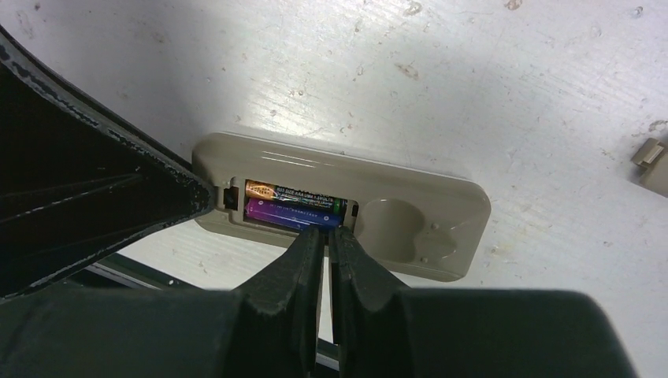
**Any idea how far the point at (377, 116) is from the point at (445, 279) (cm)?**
approx. 8.1 centimeters

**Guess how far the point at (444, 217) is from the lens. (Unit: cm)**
approx. 14.2 centimeters

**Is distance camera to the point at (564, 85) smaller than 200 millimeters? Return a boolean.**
true

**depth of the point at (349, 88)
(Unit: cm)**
approx. 14.8 centimeters

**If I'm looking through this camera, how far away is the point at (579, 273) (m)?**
approx. 0.166 meters

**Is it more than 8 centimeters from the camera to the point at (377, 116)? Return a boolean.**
true

